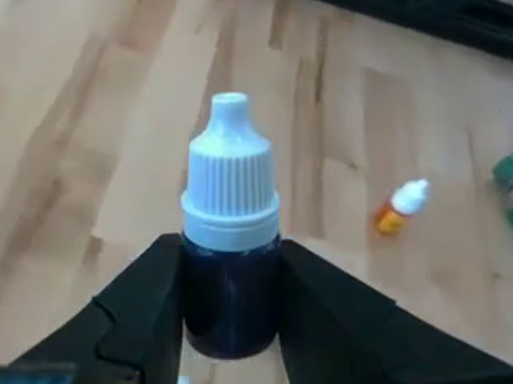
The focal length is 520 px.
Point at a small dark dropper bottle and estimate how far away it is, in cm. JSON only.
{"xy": [231, 200], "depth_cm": 8.6}
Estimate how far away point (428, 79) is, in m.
0.474
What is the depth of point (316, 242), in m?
0.340
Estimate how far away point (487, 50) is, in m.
0.519
